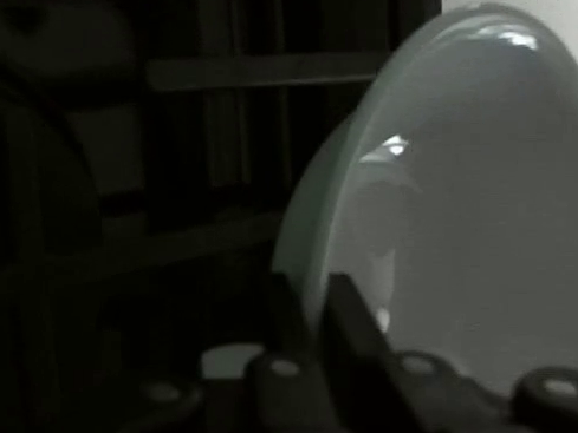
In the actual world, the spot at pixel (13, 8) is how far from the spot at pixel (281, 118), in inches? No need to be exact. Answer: Estimated: 4 inches.
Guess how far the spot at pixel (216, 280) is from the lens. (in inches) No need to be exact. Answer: 12 inches or so.
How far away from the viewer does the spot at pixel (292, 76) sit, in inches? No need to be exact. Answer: About 11 inches.
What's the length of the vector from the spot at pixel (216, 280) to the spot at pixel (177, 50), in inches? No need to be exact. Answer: The distance is about 3 inches.
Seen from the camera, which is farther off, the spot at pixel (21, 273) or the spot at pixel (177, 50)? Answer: That's the spot at pixel (177, 50).
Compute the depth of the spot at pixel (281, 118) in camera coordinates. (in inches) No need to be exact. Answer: Somewhere near 13 inches.
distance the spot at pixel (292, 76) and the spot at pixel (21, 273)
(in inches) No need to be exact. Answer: approx 5 inches
